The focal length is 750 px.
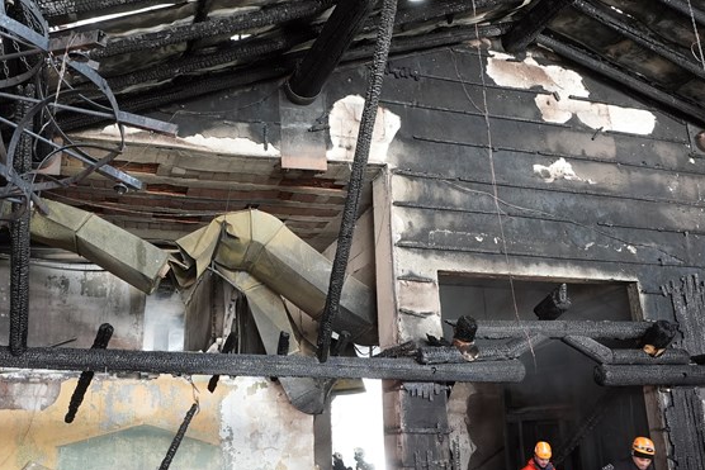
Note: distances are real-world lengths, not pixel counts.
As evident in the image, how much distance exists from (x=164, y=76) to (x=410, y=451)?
13.5 feet

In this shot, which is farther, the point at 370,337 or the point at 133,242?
the point at 370,337

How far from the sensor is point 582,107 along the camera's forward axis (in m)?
9.08

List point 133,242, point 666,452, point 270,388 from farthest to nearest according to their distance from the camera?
point 270,388 → point 666,452 → point 133,242

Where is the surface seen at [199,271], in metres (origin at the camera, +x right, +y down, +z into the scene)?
(-1.42, 0.34, 6.76)

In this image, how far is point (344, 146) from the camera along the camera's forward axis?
7837mm

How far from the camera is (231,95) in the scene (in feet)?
24.6

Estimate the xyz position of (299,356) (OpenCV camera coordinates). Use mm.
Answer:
(-490, 1091, 6702)

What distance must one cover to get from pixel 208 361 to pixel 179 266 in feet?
3.21

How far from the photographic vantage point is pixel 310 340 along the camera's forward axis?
8.65m

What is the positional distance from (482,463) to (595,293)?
327 centimetres

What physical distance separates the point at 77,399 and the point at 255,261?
2057 mm

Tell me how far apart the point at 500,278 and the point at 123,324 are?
594 centimetres

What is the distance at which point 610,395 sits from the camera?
9.22m

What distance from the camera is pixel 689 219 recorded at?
9074 millimetres

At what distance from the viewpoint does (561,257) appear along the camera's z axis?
27.4 feet

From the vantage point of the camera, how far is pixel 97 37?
2.43 meters

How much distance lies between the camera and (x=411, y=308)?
7.57 metres

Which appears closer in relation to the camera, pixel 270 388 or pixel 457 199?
pixel 457 199

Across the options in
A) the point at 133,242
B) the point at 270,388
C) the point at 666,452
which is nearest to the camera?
the point at 133,242

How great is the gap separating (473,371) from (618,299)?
2.75m

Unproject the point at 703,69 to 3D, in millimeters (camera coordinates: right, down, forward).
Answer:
(3800, -1824, 8563)

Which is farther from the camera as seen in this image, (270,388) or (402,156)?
(270,388)
